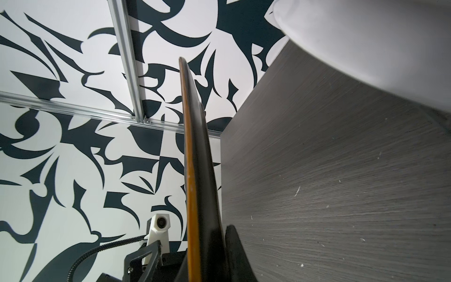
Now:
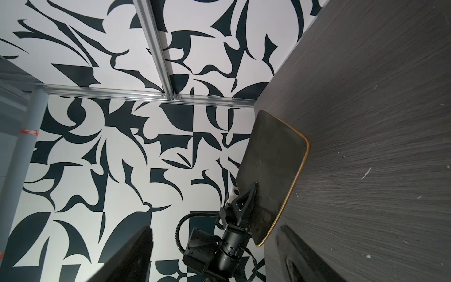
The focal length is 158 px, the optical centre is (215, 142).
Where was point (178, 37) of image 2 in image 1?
[154, 69]
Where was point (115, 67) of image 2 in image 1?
[86, 85]
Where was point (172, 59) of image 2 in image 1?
[146, 86]
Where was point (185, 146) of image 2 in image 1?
[150, 170]
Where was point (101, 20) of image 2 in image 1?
[80, 42]
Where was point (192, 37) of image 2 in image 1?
[166, 70]
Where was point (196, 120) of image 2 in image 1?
[164, 145]
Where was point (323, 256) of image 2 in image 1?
[271, 275]
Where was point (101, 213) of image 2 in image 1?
[32, 244]
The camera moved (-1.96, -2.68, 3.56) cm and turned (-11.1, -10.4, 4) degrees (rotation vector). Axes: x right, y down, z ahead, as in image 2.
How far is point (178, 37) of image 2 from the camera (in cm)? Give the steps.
Match in image 1: (154, 69)
Lens distortion: small, but non-square pixels can throw off triangulation
Depth ≈ 46.6 cm
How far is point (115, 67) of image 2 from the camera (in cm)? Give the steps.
Match in image 1: (86, 85)
Lens distortion: small
With the camera's turn undone = (86, 85) rotated by (11.1, 10.4, -4) degrees = (116, 65)
Shift in y = 65 - 67 = -2 px, too small to triangulate
Depth ≈ 57.6 cm
